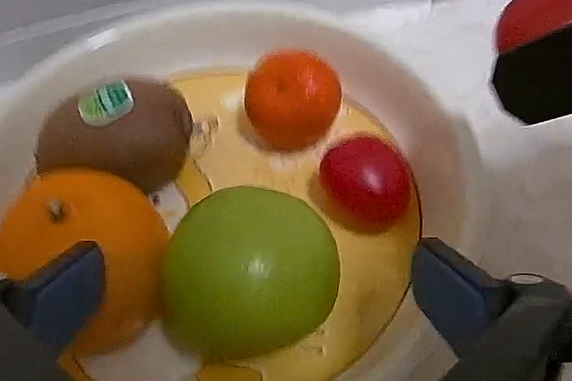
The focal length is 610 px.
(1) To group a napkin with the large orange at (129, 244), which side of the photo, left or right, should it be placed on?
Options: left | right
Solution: left
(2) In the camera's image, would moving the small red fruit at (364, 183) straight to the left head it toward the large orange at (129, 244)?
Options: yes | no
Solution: yes
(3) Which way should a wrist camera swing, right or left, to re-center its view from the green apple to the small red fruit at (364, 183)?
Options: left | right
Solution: right
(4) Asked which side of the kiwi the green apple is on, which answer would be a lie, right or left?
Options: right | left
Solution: left
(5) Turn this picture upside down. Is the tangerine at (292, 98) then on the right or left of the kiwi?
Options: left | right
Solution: left
